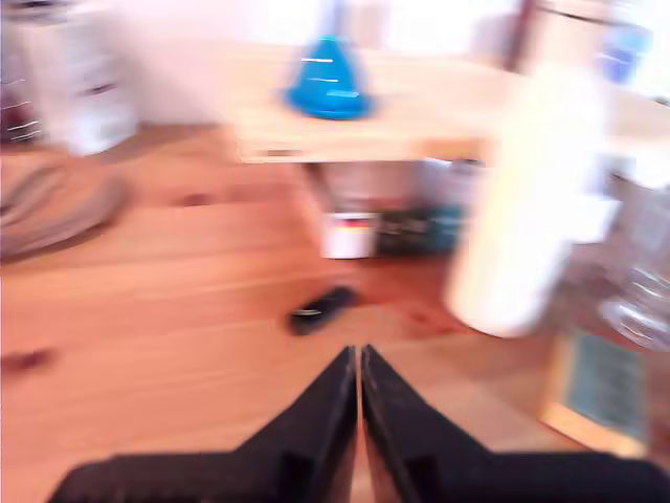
The depth at the surface at 384,240 is 46.3 cm.
From the lens, the surface at 119,349 is about 35.2 cm away.
Looking at the surface at 581,343 and the surface at 186,51, the one further back is the surface at 186,51.
Judging by eye, the surface at 383,95 is 45.1 cm from the camera.
The camera's distance to the surface at 135,57 comes out to 67.2 cm.
